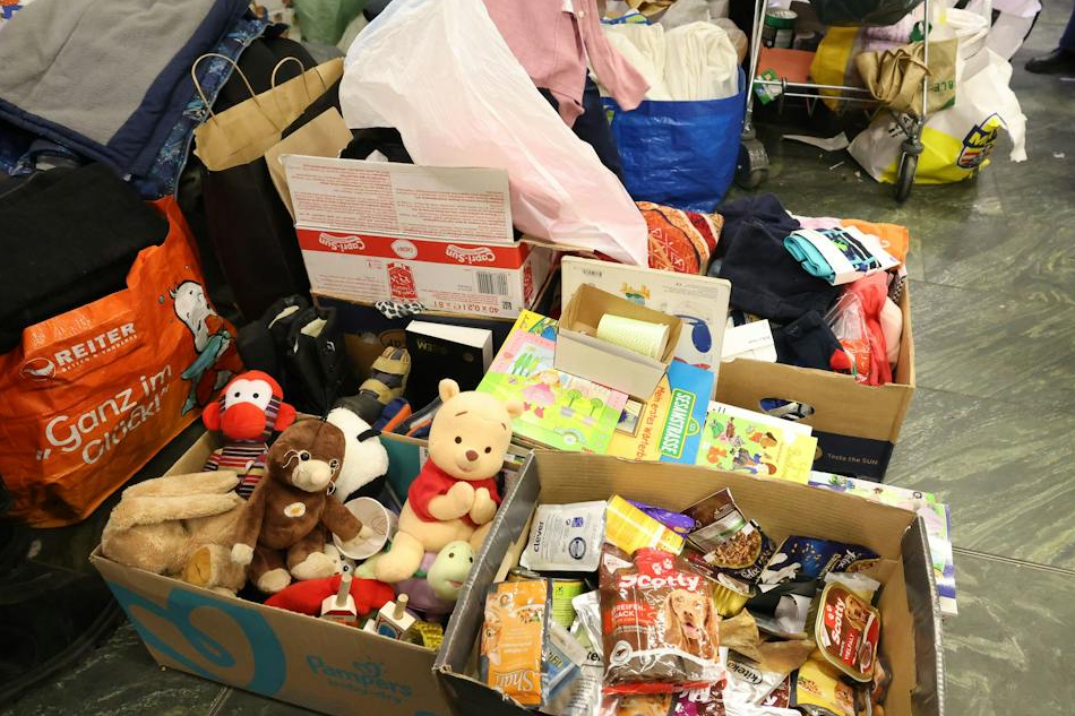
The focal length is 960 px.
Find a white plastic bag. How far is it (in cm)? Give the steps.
Position in the image: (481, 112)
Endpoints: (379, 17), (643, 261)
Span in pixels = √((643 − 379)² + (261 − 17)²) = 359 px
Physical span ≈ 53.7 cm
Distance from the camera = focal length × physical span ÷ span in pixels = 960 × 53.7 ÷ 359 = 143.6 cm
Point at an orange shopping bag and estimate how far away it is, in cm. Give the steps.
Position in the image: (100, 382)
Endpoints: (5, 477), (201, 287)
Span in pixels = √((201 − 5)² + (477 − 287)²) = 273 px
Physical span ≈ 40.2 cm
Distance from the camera = focal length × physical span ÷ span in pixels = 960 × 40.2 ÷ 273 = 141.4 cm
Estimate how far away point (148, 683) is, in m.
1.283
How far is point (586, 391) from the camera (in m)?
1.346
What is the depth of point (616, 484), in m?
1.280
